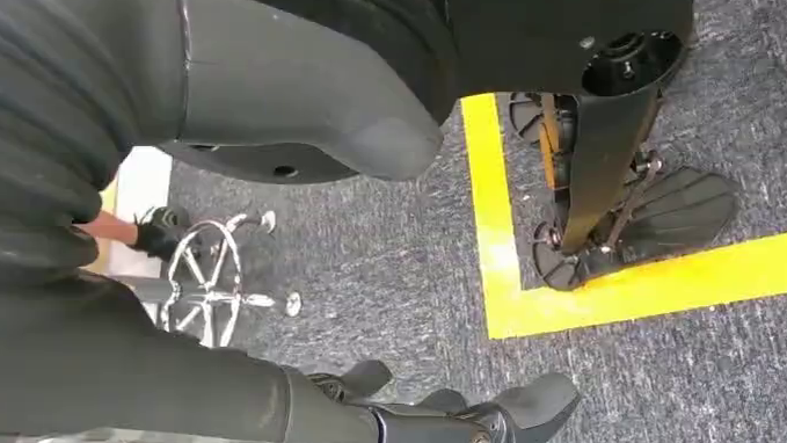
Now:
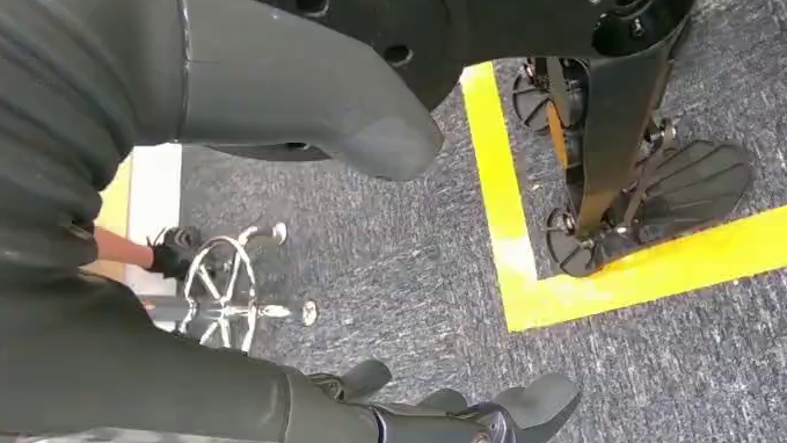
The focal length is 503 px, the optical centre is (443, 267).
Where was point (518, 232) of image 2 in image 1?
[506, 239]
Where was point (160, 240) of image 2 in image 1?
[147, 219]
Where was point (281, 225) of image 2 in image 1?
[270, 214]
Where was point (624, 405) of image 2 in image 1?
[596, 419]
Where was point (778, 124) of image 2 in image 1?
[764, 158]
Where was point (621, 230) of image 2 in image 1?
[606, 249]
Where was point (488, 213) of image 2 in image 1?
[477, 220]
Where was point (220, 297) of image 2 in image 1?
[205, 282]
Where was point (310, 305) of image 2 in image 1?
[294, 296]
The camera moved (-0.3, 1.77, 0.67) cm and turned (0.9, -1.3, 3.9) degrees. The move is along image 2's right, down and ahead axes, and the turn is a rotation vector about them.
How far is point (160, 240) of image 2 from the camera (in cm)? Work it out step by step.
Same point in image 1: (147, 219)
Lens distortion: small
Corrected for the turn = (147, 219) rotated by (-0.9, 1.3, -3.9) degrees = (160, 247)
Shift in y = 247 - 240 = 7 px, too small to triangulate
Depth by eye: about 130.8 cm
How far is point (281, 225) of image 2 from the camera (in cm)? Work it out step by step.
Same point in image 1: (270, 214)
Lens distortion: small
Corrected for the turn = (270, 214) rotated by (-0.9, 1.3, -3.9) degrees = (280, 234)
Shift in y = 234 - 225 = 9 px, too small to triangulate
Depth by eye: about 100.8 cm
